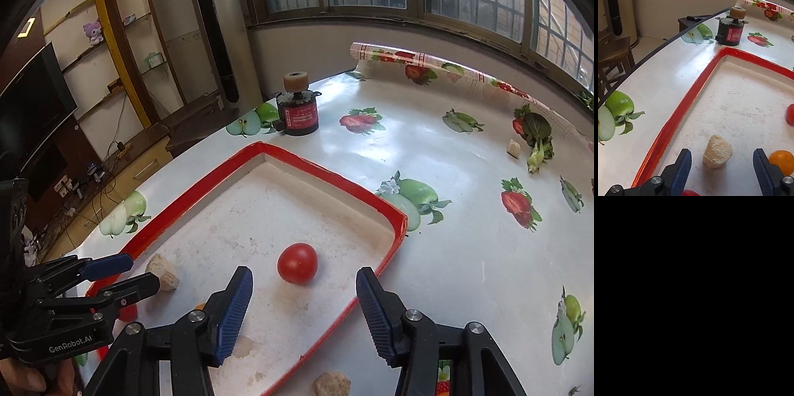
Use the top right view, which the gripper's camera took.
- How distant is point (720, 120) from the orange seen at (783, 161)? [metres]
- 0.096 m
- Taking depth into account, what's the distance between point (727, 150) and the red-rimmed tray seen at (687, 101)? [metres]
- 0.078 m
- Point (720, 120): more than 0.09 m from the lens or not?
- Yes
